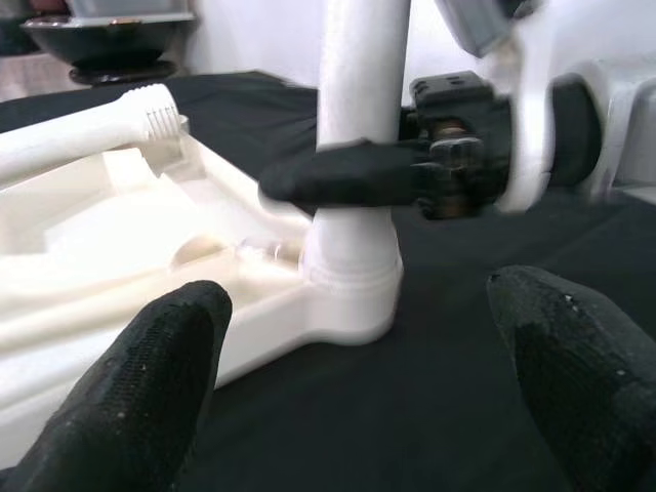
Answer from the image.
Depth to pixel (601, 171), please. 16 cm or so.
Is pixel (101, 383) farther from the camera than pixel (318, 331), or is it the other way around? My answer is pixel (318, 331).
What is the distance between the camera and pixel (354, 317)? Around 22 cm.
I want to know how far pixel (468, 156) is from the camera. That's 16 cm.
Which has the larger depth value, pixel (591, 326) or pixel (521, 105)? Pixel (521, 105) is the more distant one.
